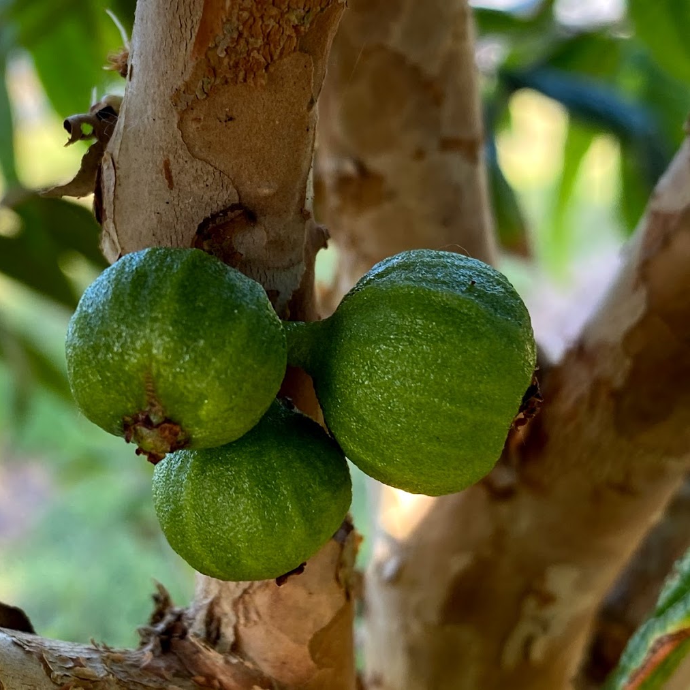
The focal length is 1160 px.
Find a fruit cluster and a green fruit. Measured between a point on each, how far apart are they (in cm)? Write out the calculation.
Fruit cluster: at (268, 453), depth ≈ 15.5 cm
Green fruit: at (422, 369), depth ≈ 15.1 cm
Gap in the image plane ≈ 2.3 cm
Depth gap = 15.5 - 15.1 = 0.4 cm
Straight-line distance = √(gap in the image plane² + depth gap²) = √(2.3² + 0.4²) = 2.3 cm
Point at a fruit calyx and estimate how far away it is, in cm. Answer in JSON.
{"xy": [154, 433], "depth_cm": 14.7}
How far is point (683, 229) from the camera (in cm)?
20.8
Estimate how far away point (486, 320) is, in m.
0.151
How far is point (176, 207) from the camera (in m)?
0.156
